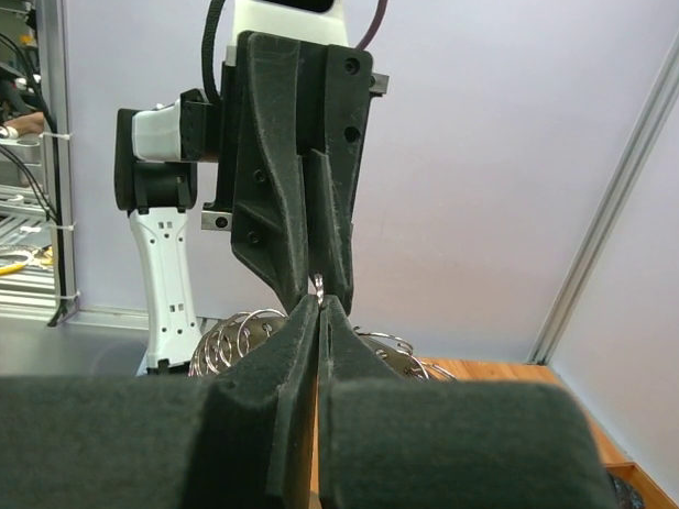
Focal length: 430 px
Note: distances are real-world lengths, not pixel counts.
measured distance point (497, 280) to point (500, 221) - 13.8 cm
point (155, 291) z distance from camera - 51.2 cm
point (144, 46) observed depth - 63.6 cm
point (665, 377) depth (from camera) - 72.4 cm
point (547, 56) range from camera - 73.4 cm
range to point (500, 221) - 86.1 cm
